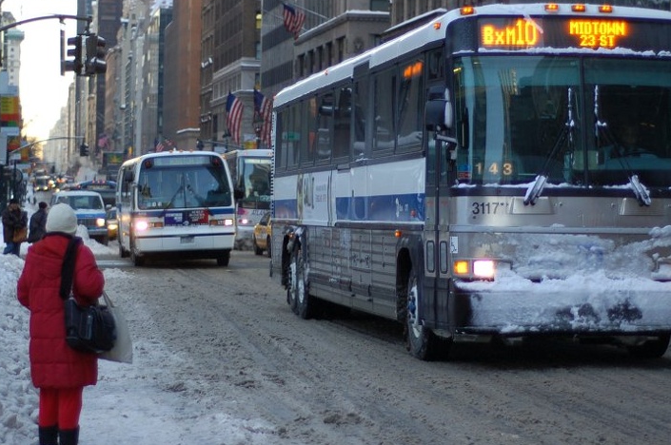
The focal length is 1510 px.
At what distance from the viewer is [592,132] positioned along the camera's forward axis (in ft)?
45.9

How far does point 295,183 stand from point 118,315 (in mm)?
12754

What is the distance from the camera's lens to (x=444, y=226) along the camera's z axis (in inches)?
559

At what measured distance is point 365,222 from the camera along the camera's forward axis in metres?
17.4

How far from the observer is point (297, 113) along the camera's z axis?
21943mm

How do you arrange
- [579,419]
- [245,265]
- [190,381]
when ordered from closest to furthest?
[579,419]
[190,381]
[245,265]

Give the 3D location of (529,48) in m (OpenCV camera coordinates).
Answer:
(1.81, -1.63, 14.09)

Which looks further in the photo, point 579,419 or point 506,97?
point 506,97

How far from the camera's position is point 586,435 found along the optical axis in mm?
10099

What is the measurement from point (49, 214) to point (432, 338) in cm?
692

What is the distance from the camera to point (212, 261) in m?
43.3

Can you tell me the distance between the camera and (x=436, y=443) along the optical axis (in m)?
9.91

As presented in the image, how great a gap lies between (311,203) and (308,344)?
383 cm

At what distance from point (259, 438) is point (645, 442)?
100 inches

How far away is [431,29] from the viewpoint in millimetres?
14907

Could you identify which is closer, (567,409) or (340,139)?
(567,409)

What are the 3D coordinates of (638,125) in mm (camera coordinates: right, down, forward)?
(2823, -910, 14097)

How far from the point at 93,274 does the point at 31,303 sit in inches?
17.3

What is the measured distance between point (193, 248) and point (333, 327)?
17949mm

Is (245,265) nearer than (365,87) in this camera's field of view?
No

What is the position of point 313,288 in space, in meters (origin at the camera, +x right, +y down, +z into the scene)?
(-0.30, 0.90, 20.46)

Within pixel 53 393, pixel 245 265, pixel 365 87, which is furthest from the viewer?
pixel 245 265

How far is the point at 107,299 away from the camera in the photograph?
9.16 meters
